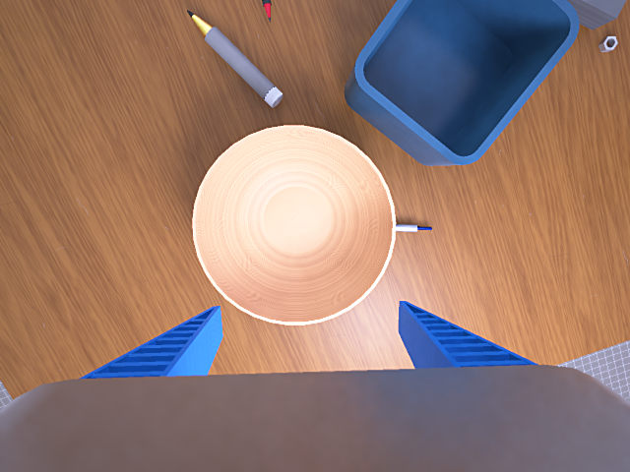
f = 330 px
Query: For this image, determine the depth of the marker at (238, 61). Answer in a sentence.
Result: It's roughly 12.9 inches from the lens.
Query: In this picture, how far from the camera is the bowl at (293, 225)? Answer in a sentence.
Result: It's roughly 14.7 inches from the lens.
Query: Please report the distance between the lens and the surface at (500, 247). Tell me briefly.
Result: Looks like 15.3 inches.
Query: At what distance from the camera does the plug at (409, 227) appear? Answer in a sentence.
Result: It's about 14.6 inches away.
